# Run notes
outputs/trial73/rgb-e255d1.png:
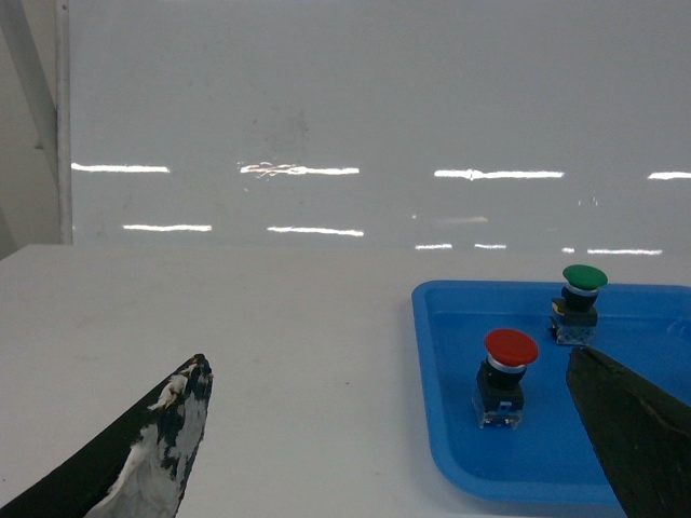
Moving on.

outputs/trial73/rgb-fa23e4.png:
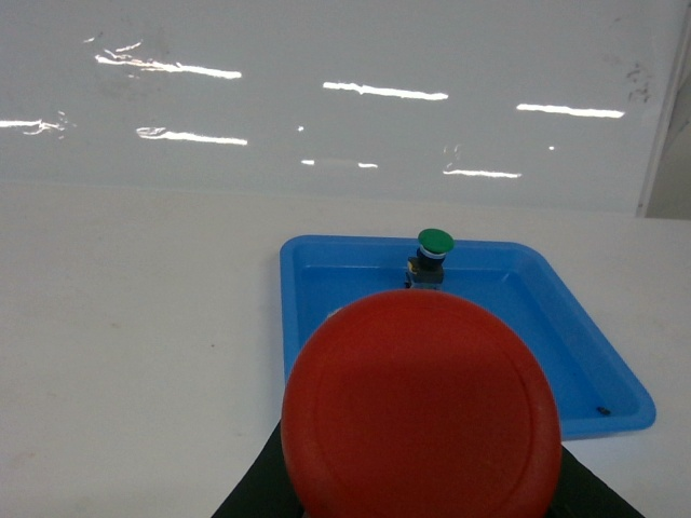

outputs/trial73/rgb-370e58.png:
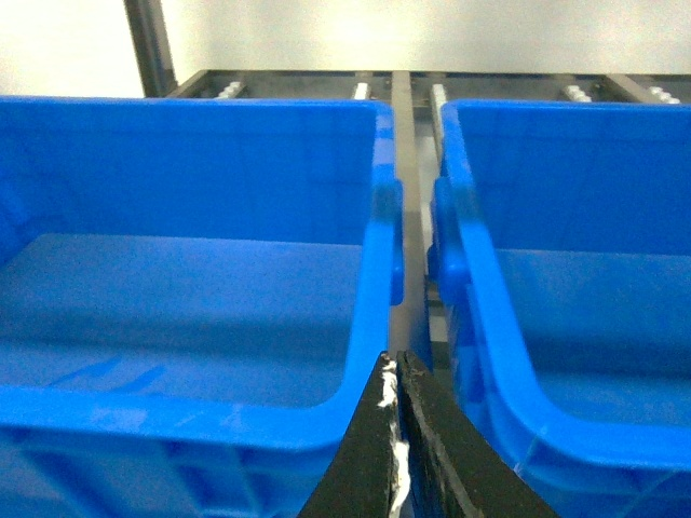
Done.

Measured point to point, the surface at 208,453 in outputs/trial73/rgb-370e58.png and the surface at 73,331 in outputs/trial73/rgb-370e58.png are 32.3cm apart.
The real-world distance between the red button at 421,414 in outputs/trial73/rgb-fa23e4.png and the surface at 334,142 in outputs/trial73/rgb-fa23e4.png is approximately 59.6cm.
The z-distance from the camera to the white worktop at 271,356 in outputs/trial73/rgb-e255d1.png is 43.3cm.
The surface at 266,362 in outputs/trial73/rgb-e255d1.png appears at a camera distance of 42.7cm.
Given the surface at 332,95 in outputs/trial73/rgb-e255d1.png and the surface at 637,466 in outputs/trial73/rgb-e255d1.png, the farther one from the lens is the surface at 332,95 in outputs/trial73/rgb-e255d1.png.
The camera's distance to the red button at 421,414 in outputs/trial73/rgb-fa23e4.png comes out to 6.3cm.
